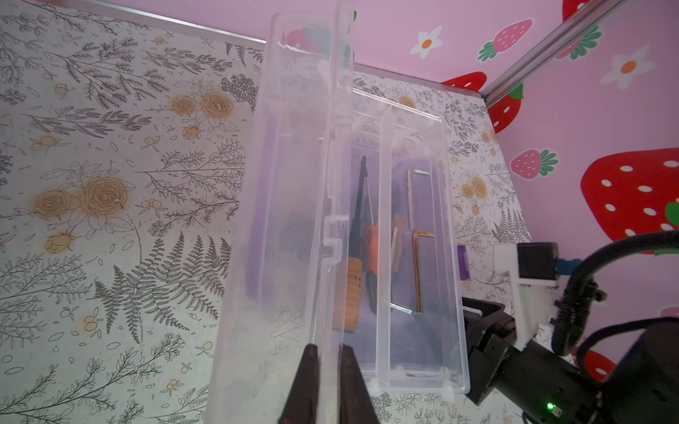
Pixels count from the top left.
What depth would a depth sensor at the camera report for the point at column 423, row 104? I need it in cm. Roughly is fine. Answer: 50cm
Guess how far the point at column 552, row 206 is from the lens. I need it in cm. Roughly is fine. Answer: 53cm
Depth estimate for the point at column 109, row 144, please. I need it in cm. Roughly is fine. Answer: 27cm
